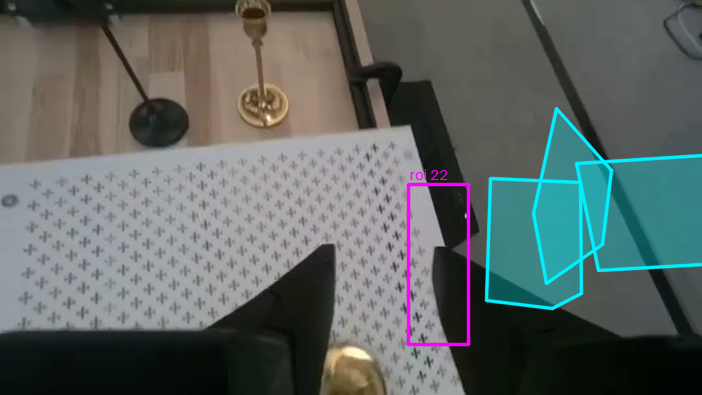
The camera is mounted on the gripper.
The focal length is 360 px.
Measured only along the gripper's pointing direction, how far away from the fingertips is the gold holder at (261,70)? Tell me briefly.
Close to 13.4 inches.
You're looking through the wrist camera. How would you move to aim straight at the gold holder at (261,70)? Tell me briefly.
4.5 inches to the left and 1.9 inches up, roughly.
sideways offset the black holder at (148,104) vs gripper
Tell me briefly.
Roughly 10.1 inches to the left.
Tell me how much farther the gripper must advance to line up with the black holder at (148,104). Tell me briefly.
13.7 inches forward.
